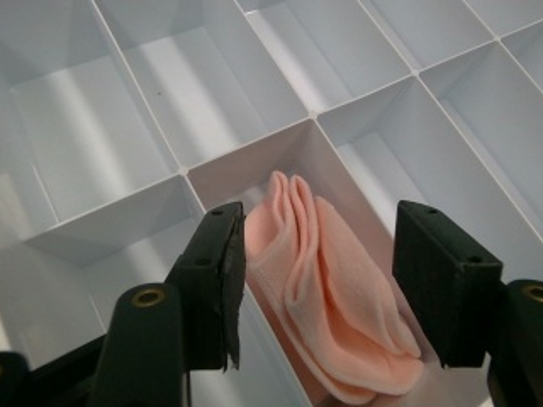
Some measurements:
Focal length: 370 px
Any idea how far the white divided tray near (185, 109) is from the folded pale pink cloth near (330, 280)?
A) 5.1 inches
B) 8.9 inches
A) 5.1 inches

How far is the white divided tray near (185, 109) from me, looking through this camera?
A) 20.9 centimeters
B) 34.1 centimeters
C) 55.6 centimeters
A) 20.9 centimeters

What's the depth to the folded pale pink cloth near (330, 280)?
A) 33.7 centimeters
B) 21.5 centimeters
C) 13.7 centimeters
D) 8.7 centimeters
C) 13.7 centimeters

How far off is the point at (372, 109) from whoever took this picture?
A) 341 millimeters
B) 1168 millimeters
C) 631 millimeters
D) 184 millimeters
D) 184 millimeters

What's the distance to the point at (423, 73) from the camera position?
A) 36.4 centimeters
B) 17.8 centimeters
B) 17.8 centimeters

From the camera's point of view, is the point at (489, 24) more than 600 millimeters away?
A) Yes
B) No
B) No

